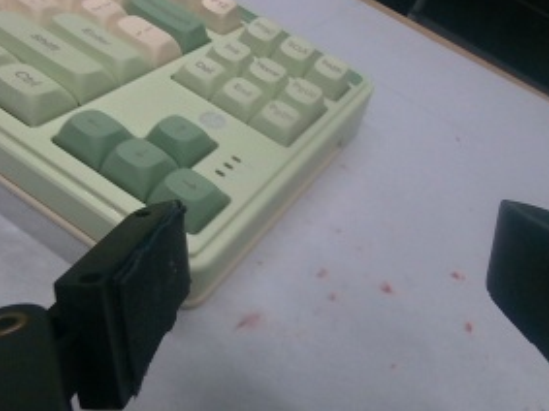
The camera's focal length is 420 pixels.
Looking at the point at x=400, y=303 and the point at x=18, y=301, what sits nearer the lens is the point at x=18, y=301.
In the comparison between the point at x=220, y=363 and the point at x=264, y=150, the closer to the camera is the point at x=220, y=363.
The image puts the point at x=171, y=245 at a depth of 9 cm.
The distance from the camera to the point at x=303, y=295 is 15 cm.
